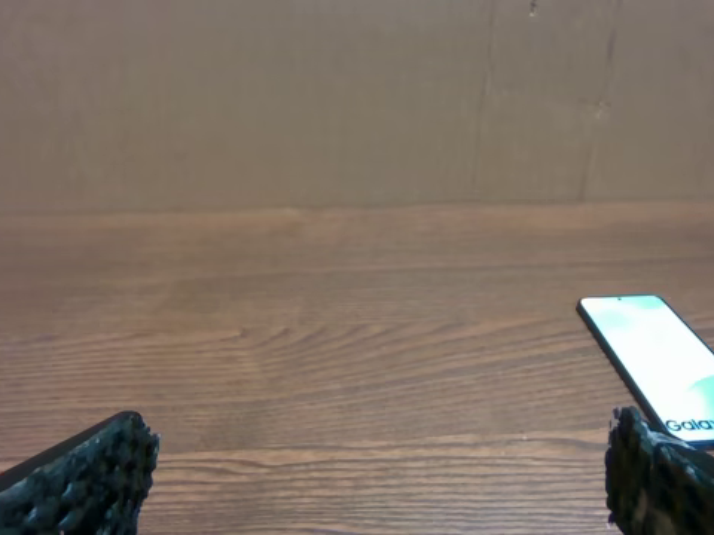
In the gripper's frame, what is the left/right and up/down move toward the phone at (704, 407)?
20.9 cm right; 14.8 cm down

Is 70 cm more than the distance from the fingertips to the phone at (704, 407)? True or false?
true

